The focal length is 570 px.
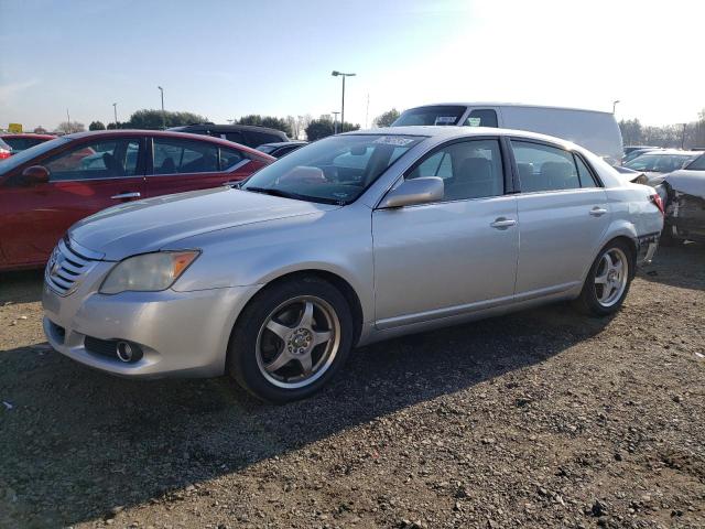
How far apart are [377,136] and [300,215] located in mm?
1259

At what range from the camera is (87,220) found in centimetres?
363

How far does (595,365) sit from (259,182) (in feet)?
9.01

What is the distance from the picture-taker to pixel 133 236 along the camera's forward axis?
3061mm

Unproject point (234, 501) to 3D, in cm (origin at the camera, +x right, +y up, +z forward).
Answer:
(-50, -101, 242)

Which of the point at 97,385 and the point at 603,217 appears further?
the point at 603,217

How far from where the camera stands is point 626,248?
16.5ft

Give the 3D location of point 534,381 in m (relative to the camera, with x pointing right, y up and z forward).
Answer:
(1.18, -0.76, 3.68)

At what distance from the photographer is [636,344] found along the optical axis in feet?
14.6

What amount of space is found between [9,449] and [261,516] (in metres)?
1.35

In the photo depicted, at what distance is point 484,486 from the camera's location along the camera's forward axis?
257 cm

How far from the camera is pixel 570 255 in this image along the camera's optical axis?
4.46 meters

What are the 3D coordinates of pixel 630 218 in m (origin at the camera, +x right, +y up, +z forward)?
(2.41, 0.40, 4.93)

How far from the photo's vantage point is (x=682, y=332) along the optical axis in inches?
187

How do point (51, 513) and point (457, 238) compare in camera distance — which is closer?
point (51, 513)

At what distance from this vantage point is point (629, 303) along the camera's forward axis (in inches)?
219

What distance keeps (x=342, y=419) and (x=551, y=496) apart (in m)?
1.14

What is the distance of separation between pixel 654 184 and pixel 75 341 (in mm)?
8398

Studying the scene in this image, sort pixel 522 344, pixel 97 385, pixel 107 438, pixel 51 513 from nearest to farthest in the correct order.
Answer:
pixel 51 513
pixel 107 438
pixel 97 385
pixel 522 344

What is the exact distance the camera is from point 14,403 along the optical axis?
317 centimetres

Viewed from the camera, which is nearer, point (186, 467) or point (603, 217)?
point (186, 467)

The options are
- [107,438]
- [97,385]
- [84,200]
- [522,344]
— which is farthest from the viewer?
[84,200]

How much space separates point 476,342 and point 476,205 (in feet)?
3.59
